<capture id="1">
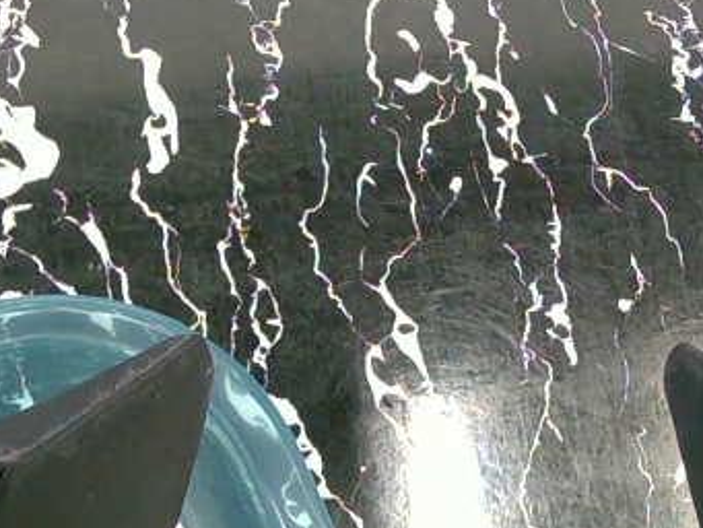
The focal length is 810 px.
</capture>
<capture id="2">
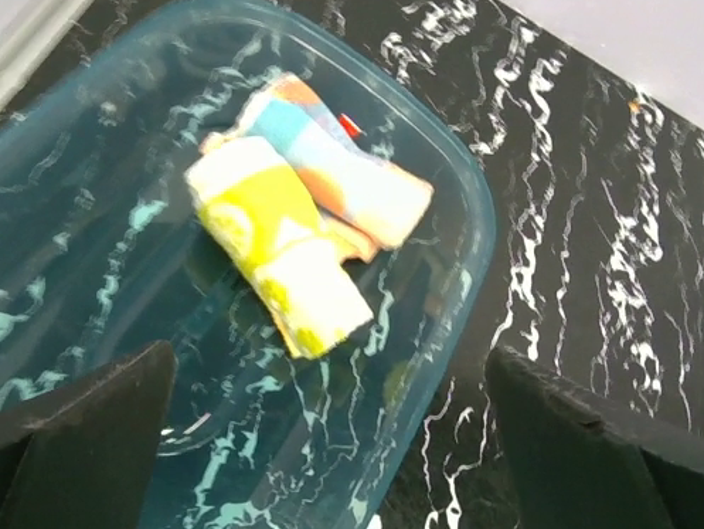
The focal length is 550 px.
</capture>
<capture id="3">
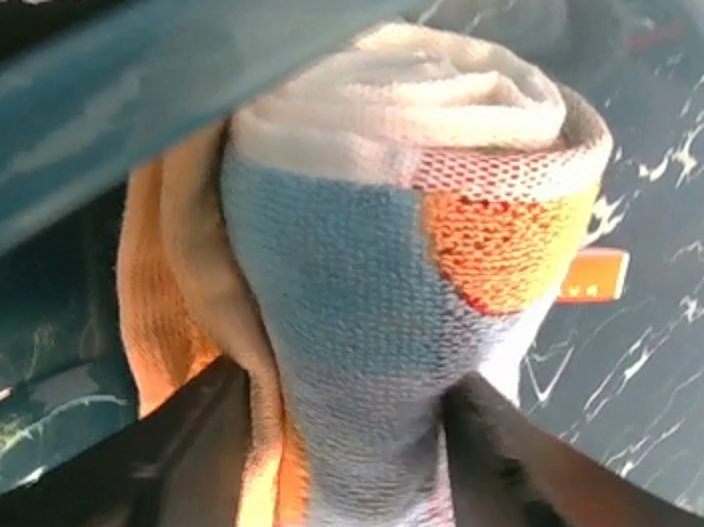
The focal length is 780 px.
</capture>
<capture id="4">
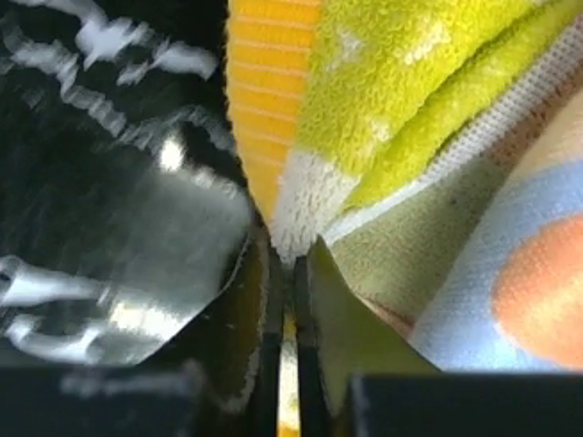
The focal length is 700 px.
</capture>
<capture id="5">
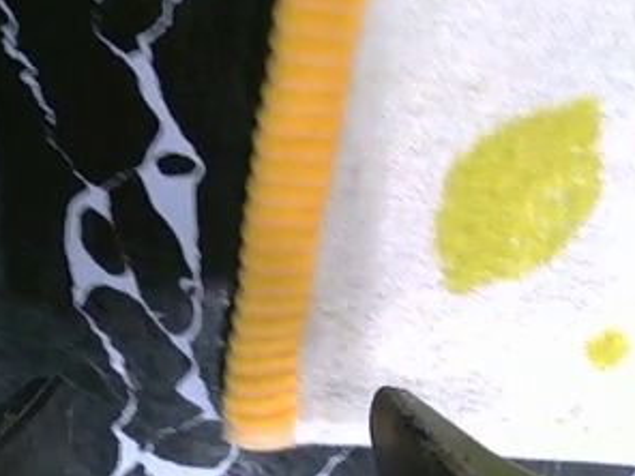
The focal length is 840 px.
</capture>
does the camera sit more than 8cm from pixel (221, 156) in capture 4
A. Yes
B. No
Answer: A
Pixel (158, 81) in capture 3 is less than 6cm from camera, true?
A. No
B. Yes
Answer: A
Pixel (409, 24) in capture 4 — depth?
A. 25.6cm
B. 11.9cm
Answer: B
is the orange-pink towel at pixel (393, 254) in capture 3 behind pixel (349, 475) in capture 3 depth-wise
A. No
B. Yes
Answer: A
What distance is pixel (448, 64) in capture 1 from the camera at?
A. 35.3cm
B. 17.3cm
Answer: A
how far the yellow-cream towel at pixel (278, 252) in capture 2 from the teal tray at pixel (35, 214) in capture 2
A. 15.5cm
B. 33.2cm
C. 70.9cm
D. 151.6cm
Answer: A
